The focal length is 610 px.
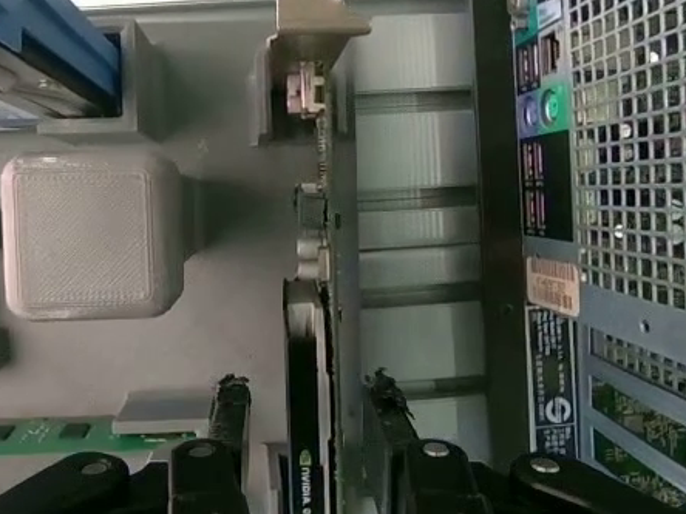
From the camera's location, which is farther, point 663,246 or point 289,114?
point 289,114

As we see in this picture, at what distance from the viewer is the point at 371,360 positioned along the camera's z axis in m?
0.257

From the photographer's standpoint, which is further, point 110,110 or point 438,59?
point 438,59

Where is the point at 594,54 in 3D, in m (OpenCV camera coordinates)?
(0.074, -0.060, 0.184)

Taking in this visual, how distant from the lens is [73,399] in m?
0.236

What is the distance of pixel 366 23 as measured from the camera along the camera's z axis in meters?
0.120

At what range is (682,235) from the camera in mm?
155

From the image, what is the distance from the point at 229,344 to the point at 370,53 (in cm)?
13.1

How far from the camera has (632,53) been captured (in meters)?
0.166

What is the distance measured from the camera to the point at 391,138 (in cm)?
25.0

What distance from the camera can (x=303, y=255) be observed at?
17.5 centimetres

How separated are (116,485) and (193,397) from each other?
0.152 m

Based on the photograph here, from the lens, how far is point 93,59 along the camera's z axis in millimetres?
166

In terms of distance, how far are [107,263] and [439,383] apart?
18.8 cm

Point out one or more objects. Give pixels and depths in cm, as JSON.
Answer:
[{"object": "gpu", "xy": [311, 351], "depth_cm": 17.0}]

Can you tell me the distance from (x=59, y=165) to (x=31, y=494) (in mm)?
51

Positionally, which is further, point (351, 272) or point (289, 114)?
point (351, 272)

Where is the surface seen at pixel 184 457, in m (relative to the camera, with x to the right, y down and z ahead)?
(-0.026, 0.033, 0.101)
